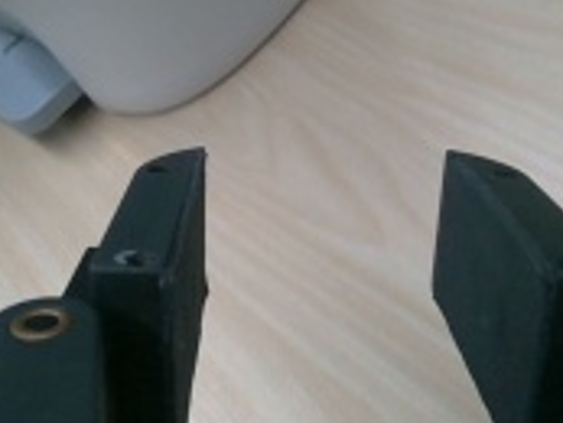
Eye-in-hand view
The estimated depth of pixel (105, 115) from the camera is 330 millimetres.
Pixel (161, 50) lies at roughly 286 millimetres from the camera.
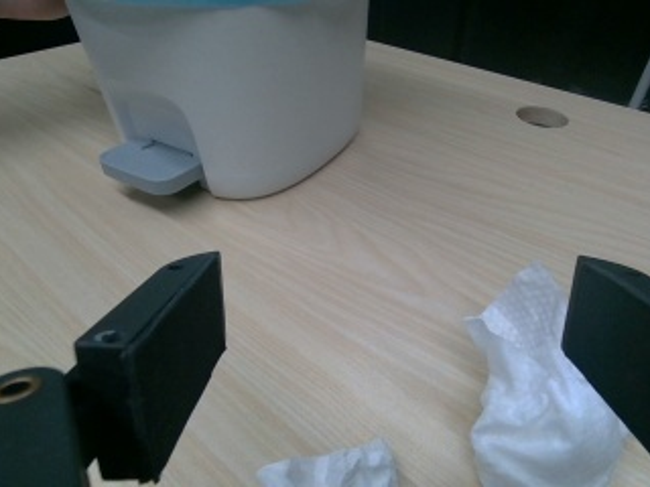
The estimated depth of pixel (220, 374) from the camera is 208 millimetres.
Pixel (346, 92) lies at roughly 319 millimetres from the camera.
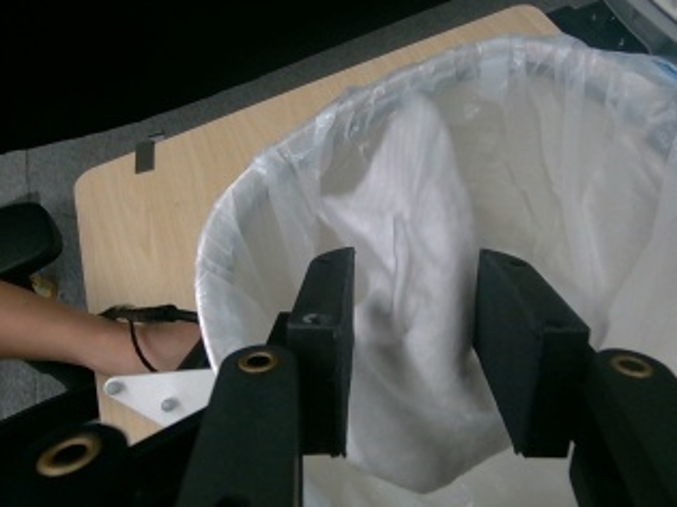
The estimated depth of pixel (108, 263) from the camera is 488 millimetres.
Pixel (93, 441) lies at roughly 59 millimetres from the camera.
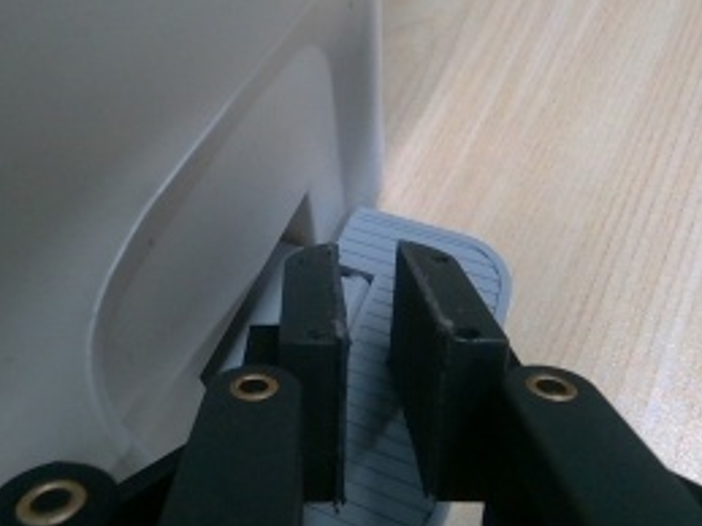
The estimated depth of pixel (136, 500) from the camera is 58 millimetres.
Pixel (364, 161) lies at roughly 128 millimetres from the camera.
